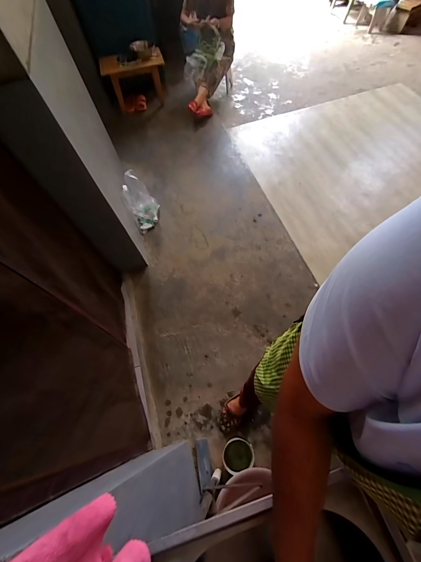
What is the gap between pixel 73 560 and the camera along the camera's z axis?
7.91 inches

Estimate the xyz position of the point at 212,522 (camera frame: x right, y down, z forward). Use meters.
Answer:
(0.003, 0.355, 0.368)

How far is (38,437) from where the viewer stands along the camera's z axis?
20.25 inches

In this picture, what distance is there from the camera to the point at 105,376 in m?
0.941

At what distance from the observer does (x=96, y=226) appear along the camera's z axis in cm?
116.3

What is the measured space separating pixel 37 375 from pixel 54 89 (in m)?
1.240

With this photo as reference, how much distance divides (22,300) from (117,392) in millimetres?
628

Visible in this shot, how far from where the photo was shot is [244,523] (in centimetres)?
36.6

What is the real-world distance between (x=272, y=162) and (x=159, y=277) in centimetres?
139.4

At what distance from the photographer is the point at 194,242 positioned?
1.641 meters

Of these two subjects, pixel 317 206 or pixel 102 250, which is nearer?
pixel 102 250

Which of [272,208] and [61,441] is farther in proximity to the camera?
[272,208]

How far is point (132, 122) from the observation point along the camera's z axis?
2.133 metres

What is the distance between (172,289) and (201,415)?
0.706 metres

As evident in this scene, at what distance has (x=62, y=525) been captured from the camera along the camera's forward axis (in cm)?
20.8

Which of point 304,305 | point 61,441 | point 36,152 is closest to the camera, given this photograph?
point 61,441

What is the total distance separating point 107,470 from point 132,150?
1.965m

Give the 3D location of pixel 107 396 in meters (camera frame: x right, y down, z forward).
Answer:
(-0.389, 0.435, 0.942)

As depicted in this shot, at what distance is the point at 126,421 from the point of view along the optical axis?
102.1cm

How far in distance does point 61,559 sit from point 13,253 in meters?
0.621

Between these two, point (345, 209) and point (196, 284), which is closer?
point (196, 284)

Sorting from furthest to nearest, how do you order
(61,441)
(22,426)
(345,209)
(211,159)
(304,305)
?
(211,159), (345,209), (304,305), (61,441), (22,426)

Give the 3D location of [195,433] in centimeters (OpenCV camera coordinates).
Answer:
(-7.0, 69.9, 114.9)
